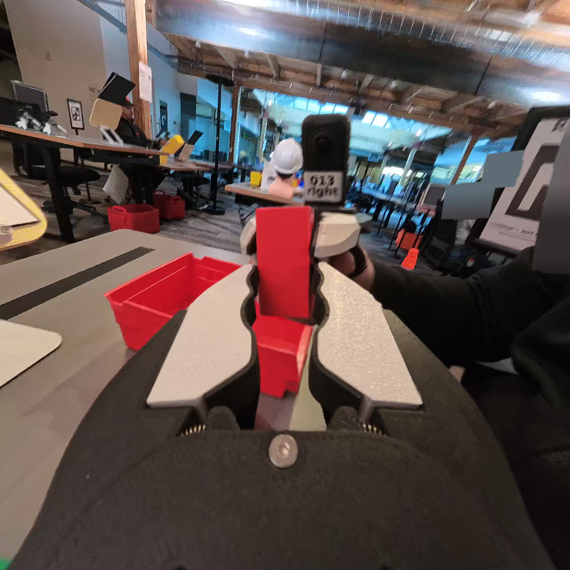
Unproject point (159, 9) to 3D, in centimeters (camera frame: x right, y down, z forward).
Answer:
(-177.6, -390.4, 339.4)

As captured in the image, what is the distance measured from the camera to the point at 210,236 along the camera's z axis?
10.070ft

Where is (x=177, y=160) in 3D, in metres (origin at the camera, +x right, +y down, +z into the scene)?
(-1.613, -1.857, 3.575)

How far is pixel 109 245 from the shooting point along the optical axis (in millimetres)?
706

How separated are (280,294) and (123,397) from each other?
0.279ft

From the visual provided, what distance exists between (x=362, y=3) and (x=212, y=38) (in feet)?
6.893

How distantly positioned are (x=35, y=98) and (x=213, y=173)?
2.183 meters

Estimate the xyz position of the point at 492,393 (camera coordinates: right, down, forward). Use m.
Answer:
(0.267, 0.139, 0.307)

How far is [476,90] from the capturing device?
3.386 m

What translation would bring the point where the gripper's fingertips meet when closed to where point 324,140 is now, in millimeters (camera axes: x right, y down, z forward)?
(36, -122, 76)

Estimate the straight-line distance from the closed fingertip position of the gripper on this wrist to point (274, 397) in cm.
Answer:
27.7

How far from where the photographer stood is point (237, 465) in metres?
0.047

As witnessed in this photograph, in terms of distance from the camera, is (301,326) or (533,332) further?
(301,326)

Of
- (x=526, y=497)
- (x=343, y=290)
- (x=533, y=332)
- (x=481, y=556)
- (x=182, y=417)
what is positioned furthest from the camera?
(x=533, y=332)

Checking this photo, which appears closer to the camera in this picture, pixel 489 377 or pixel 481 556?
pixel 481 556

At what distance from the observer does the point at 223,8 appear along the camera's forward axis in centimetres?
328.3

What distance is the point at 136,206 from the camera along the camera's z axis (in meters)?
2.722

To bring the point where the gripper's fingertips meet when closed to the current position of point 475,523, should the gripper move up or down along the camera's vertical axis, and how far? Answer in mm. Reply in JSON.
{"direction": "down", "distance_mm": 50}

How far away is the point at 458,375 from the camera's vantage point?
1.357 ft

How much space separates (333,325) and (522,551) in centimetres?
5.9

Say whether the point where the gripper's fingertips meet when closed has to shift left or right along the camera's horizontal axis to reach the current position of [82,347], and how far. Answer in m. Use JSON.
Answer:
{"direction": "left", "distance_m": 0.314}

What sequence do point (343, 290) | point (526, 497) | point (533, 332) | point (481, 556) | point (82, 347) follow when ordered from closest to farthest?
point (481, 556), point (343, 290), point (526, 497), point (533, 332), point (82, 347)

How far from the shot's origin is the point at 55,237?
2.197 metres

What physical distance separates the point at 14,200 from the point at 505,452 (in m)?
0.671

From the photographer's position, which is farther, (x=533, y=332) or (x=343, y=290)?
(x=533, y=332)

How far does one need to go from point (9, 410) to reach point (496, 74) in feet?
17.435

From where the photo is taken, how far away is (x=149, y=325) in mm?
336
